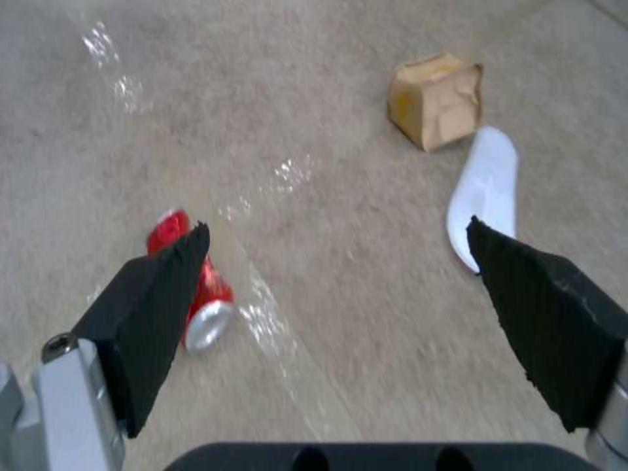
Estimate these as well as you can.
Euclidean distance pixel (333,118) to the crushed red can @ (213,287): 0.32m
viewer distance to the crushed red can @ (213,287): 0.33m
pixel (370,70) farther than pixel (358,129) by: 0.08m
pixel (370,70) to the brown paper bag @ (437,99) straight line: 0.16m
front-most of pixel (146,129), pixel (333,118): pixel (146,129)
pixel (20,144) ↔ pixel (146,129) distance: 0.15m
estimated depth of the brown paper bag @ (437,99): 0.52m
